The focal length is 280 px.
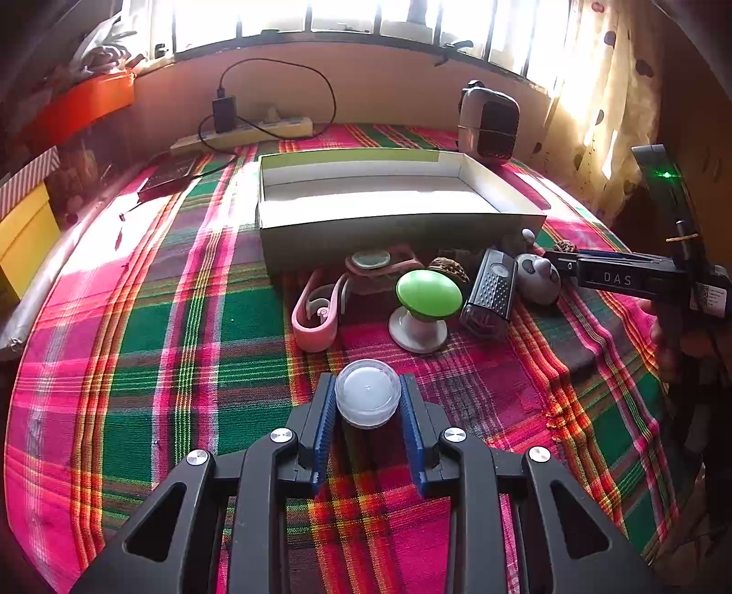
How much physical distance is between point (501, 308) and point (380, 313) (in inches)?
2.71

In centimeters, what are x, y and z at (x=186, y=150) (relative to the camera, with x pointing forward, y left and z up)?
(34.8, 30.4, 27.1)

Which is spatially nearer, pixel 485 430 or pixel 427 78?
pixel 485 430

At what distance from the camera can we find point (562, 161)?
59.3cm

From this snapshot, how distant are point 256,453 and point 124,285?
0.194 meters

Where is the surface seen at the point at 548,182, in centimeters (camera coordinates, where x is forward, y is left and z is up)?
(41.7, -34.8, 24.5)

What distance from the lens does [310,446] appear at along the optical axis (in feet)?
0.231

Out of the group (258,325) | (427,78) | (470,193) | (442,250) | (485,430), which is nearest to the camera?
(485,430)

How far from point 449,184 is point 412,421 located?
0.970 ft

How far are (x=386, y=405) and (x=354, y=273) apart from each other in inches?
3.05

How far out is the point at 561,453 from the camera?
0.356ft

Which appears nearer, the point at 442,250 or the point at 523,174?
the point at 442,250

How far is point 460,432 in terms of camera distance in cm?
7.6

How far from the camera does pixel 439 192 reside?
0.918 feet

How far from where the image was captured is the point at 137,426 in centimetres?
9.9

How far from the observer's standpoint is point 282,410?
0.394 feet

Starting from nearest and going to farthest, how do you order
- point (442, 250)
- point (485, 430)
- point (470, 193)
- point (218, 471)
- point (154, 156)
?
point (218, 471)
point (485, 430)
point (442, 250)
point (470, 193)
point (154, 156)

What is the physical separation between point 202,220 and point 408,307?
20.9cm

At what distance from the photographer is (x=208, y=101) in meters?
0.379

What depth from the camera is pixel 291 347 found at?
5.61 inches

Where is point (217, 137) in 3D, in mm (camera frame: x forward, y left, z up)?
(358, 250, 289)

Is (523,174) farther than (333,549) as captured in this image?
Yes
